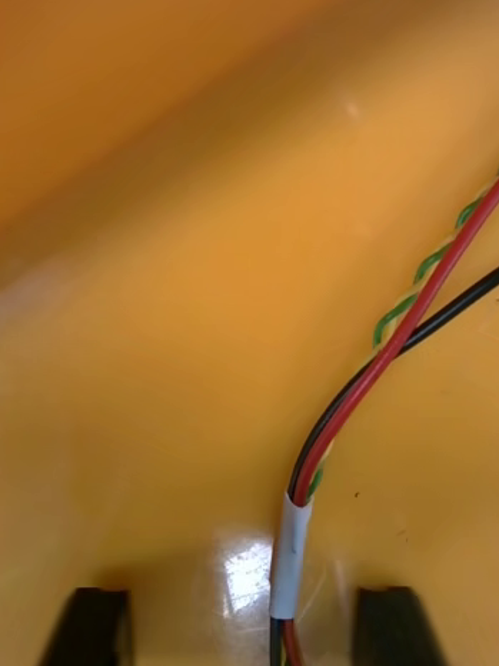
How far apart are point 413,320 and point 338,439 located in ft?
0.071

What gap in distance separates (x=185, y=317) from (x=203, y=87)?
1.25 inches

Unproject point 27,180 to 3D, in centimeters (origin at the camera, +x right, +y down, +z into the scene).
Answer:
(-3.1, -2.1, 7.8)

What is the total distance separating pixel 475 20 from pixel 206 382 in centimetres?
6.0

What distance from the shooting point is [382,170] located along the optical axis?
7.5cm

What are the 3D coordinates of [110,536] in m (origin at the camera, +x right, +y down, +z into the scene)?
(-0.024, 0.035, 0.095)

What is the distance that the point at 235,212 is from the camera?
7.8 cm

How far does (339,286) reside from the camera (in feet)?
0.264

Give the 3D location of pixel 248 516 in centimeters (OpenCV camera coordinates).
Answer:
(0.0, 3.0, 9.3)

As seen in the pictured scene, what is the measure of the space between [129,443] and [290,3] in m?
0.067

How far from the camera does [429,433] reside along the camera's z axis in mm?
88

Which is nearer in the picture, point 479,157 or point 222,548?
point 479,157

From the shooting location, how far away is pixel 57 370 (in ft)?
0.285

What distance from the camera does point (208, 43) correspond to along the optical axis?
0.237 ft

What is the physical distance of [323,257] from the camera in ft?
0.260

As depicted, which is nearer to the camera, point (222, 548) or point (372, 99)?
point (372, 99)

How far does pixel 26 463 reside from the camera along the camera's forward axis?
9.2 cm

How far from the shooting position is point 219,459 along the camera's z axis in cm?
9.0

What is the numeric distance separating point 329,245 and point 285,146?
1.5cm

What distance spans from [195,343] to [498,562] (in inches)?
2.44
